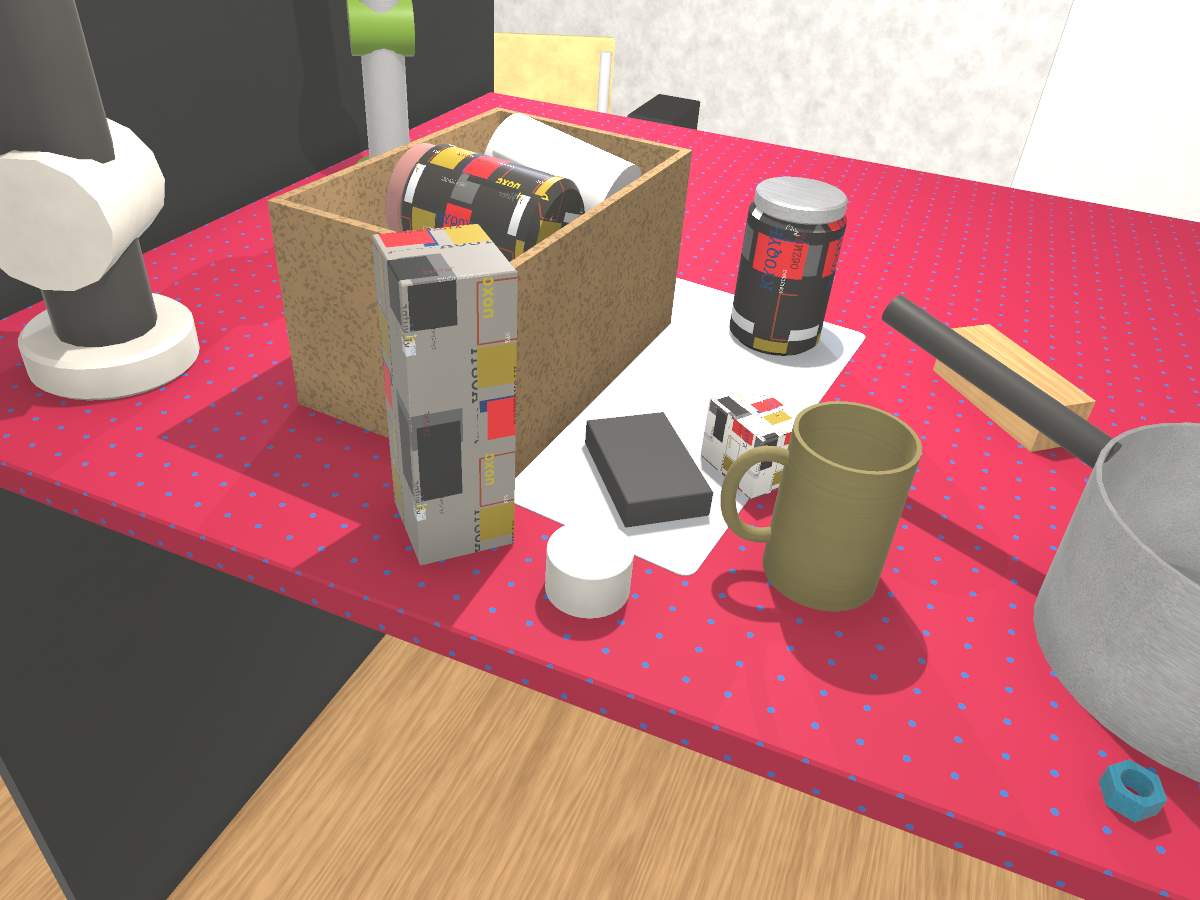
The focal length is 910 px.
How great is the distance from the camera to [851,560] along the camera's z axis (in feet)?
1.831

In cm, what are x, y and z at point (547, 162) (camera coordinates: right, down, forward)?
(-4.3, -23.3, 73.6)

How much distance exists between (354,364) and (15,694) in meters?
0.592

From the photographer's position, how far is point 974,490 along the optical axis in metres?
0.701

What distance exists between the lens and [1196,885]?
447 millimetres

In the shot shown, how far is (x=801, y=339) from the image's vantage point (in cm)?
83.8

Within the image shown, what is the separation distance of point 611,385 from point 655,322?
0.314 ft

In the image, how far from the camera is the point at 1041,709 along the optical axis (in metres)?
0.530

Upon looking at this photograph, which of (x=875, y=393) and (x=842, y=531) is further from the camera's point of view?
(x=875, y=393)

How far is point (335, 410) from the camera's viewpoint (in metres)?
0.717

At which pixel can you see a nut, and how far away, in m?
(1137,782), 0.486 m

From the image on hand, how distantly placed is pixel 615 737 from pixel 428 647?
1.072 meters

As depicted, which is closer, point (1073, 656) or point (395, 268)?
point (395, 268)

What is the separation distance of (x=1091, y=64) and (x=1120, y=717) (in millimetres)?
2402

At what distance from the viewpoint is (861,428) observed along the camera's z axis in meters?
0.587

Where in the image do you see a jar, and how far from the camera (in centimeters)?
(479,196), 65.6 centimeters

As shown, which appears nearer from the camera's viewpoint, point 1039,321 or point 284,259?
point 284,259

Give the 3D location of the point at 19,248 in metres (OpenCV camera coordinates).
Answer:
(-0.418, -0.145, 0.653)

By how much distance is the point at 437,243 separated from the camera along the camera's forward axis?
1.708 ft
